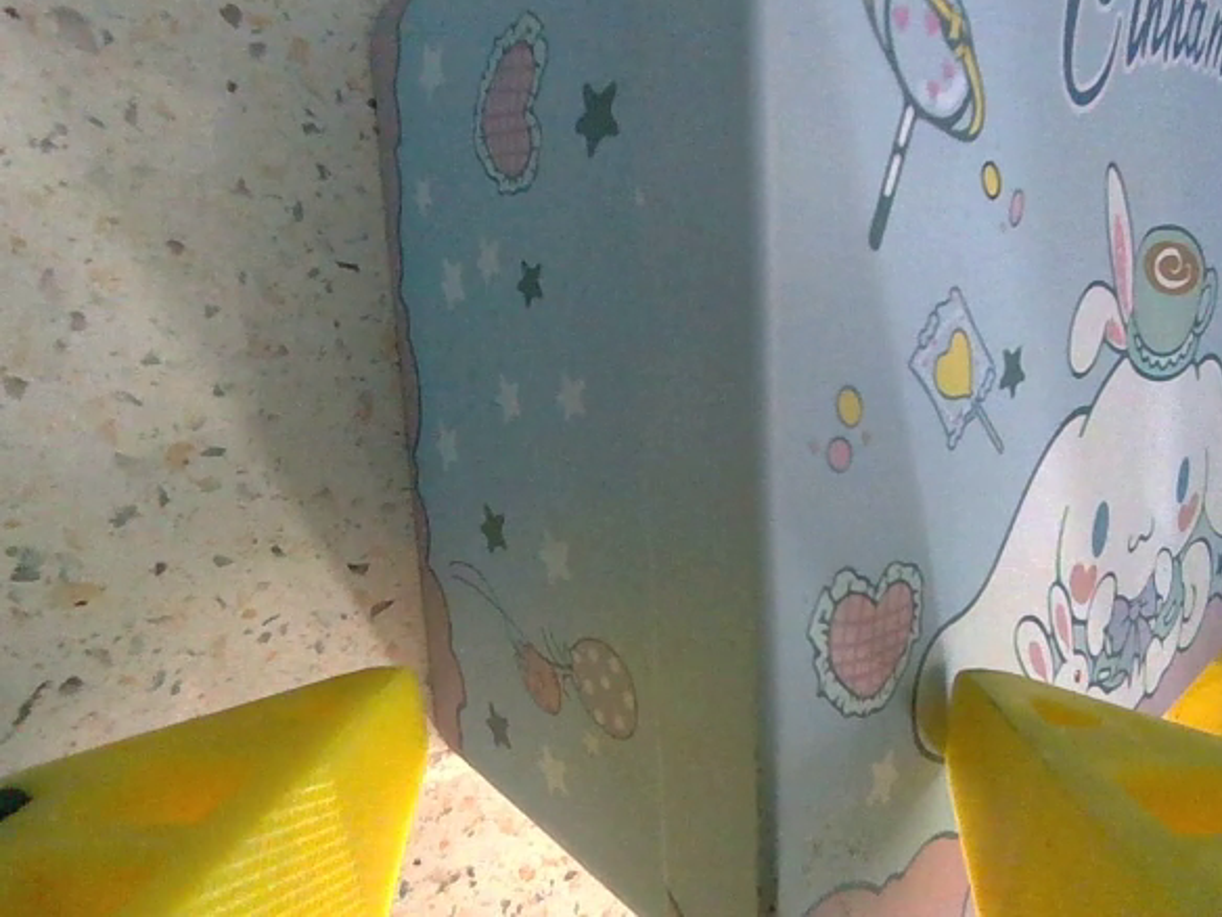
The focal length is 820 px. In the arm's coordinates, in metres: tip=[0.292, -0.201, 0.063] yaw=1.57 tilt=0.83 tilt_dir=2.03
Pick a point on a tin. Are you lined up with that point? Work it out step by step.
Tin: at (691, 329)
Spot straight below the gripper: (680, 712)
Gap right in the image ~ -0.012 m
Gap up in the image ~ 0.044 m
Image right, in the arm's axes = (cos(yaw), sin(yaw)) = (cos(1.57), sin(1.57)) = (0.001, 1.000)
Image up, in the arm's axes = (-sin(yaw), cos(yaw)) = (-1.000, 0.001)
Move = gap right * image right + gap up * image up = -0.012 * (0.001, 1.000) + 0.044 * (-1.000, 0.001) = (-0.044, -0.012) m
Target = tip + move = (0.292, -0.201) + (-0.044, -0.012) = (0.248, -0.213) m
Distance to move = sqrt((-0.044)**2 + (-0.012)**2) = 0.046 m
Lined up (within 0.02 m)? 0.046 >= 0.02, so no
